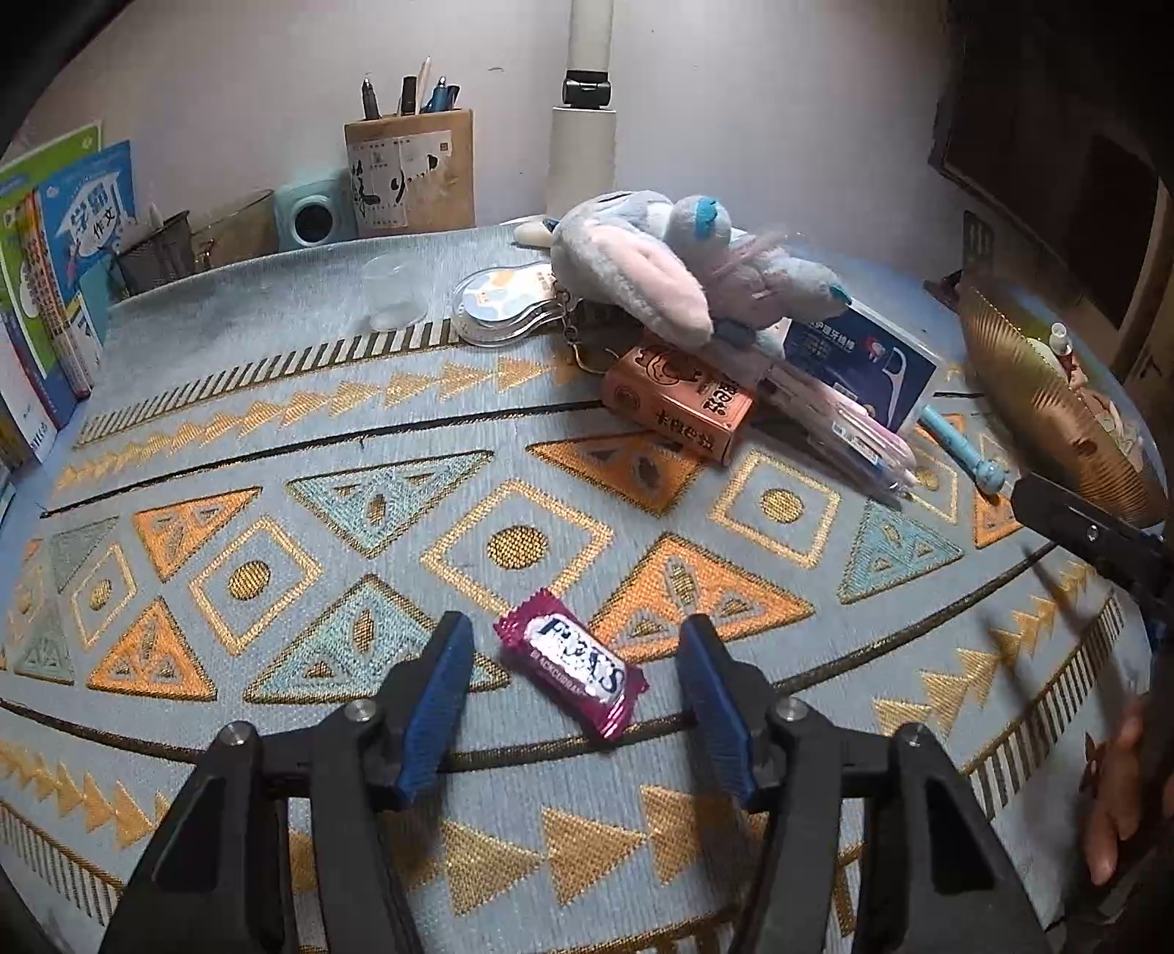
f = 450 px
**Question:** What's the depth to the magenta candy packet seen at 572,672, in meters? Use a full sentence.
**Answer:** The magenta candy packet seen at 572,672 appears at a camera distance of 0.104 m.

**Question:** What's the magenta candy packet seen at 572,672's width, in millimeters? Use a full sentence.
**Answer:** Width-wise, the magenta candy packet seen at 572,672 comes in at 18 mm.

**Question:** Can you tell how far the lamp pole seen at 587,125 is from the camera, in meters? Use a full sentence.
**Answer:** In this image, the depth of the lamp pole seen at 587,125 is roughly 0.221 m.

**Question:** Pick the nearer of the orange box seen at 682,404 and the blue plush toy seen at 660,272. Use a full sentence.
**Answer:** Measured from the camera, the closer of the orange box seen at 682,404 and the blue plush toy seen at 660,272 is the blue plush toy.

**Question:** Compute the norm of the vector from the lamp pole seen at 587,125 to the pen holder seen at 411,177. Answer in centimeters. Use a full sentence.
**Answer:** Going straight from the lamp pole seen at 587,125 to the pen holder seen at 411,177 covers 12.0 cm.

